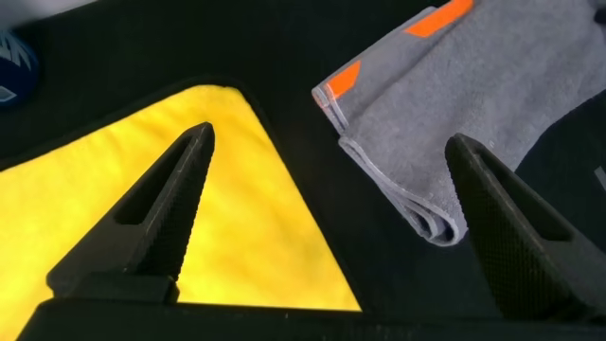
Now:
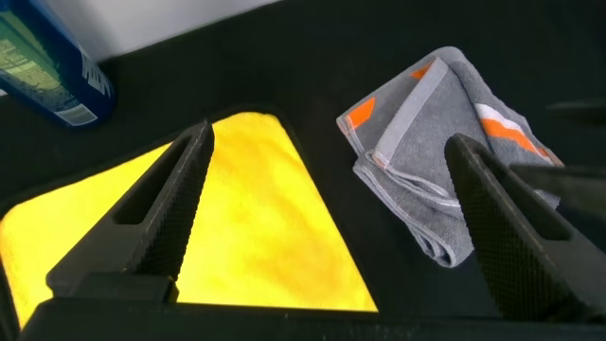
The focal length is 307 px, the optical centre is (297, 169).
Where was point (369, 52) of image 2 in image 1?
[348, 10]
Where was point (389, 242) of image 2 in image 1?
[372, 228]
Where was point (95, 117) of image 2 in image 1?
[12, 95]
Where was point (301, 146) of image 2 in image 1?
[270, 122]
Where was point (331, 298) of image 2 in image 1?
[307, 295]
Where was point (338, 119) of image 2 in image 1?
[314, 90]
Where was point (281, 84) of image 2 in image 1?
[245, 50]
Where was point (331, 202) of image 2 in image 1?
[306, 186]
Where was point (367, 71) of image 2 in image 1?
[346, 32]
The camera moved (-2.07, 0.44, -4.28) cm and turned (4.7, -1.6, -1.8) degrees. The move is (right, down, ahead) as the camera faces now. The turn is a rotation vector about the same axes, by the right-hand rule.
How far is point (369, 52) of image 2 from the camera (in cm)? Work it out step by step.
In image 1: (348, 10)
Lens distortion: small
Corrected for the turn = (348, 10) rotated by (-4.7, 1.6, 1.8) degrees = (359, 42)
Disparity in x = 359 - 369 = -10 px
Pixels from centre = 359 - 297 = 62 px
Depth = (focal length · move right - pixels from centre · move ahead) / disparity = (307 · (-2.07) - 62 · (-4.28)) / (-10) = (-635.49 - (-265.36)) / (-10) = -370.13 / (-10) = 37.0 cm
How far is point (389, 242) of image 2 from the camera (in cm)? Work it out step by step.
In image 1: (372, 228)
Lens distortion: small
Corrected for the turn = (372, 228) rotated by (-4.7, 1.6, 1.8) degrees = (380, 258)
Disparity in y = 258 - 242 = 16 px
Pixels from centre = 258 - 169 = 89 px
Depth = (focal length · move down - pixels from centre · move ahead) / disparity = (307 · 0.44 - 89 · (-4.28)) / 16 = (135.08 - (-380.92)) / 16 = 516 / 16 = 32.2 cm
